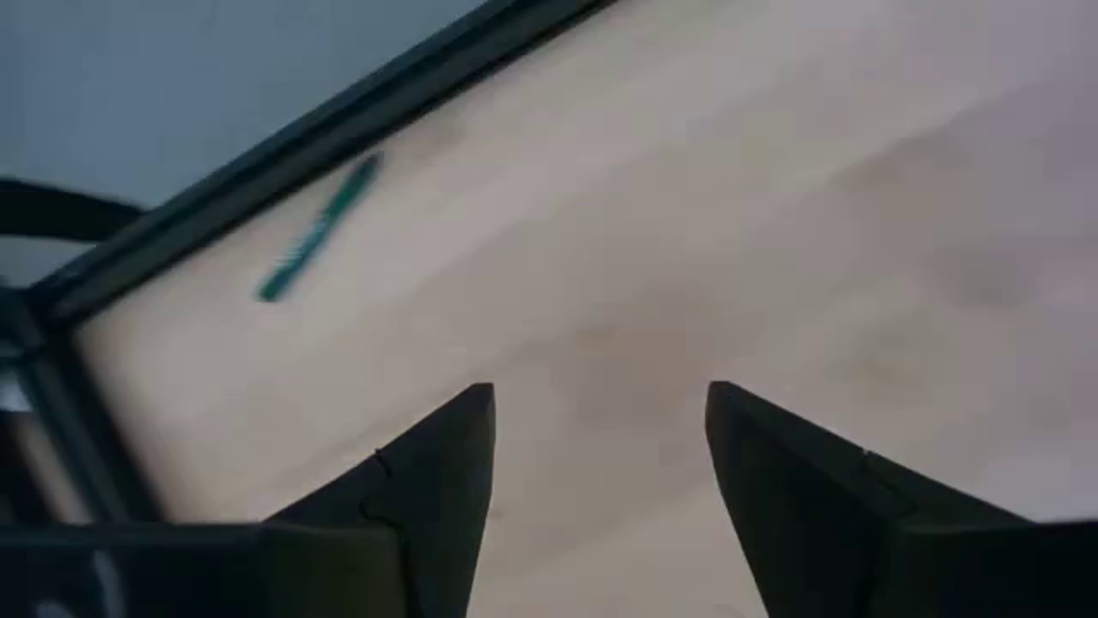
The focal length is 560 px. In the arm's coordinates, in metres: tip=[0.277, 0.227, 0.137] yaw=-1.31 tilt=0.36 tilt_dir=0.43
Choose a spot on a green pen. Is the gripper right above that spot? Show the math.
Green pen: pixel (319, 229)
Going straight down, the gripper lands at: (597, 358)
Offset right in the image ~ -0.132 m
Offset up in the image ~ 0.062 m
Image right, in the arm's axes = (cos(yaw), sin(yaw)) = (cos(-1.31), sin(-1.31)) = (0.258, -0.966)
Image up, in the arm's axes = (-sin(yaw), cos(yaw)) = (0.966, 0.258)
Move = offset right * image right + offset up * image up = -0.132 * (0.258, -0.966) + 0.062 * (0.966, 0.258) = (0.026, 0.144) m
Target = tip + move = (0.277, 0.227) + (0.026, 0.144) = (0.303, 0.371) m
Distance to move = sqrt(0.026**2 + 0.144**2) = 0.146 m
Lined up (within 0.02 m)? 0.146 >= 0.02, so no
